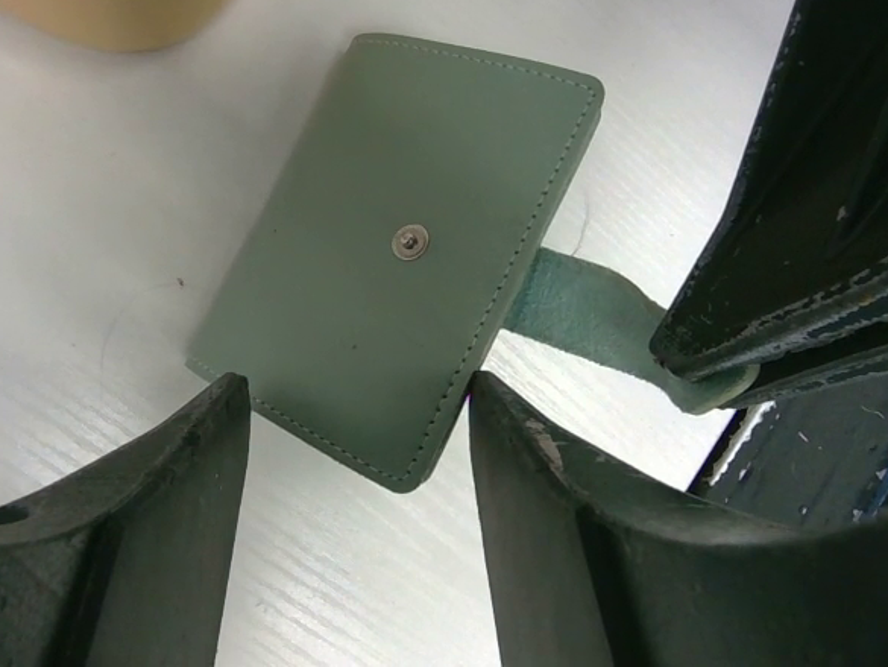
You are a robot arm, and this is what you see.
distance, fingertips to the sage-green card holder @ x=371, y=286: 2.4 centimetres.
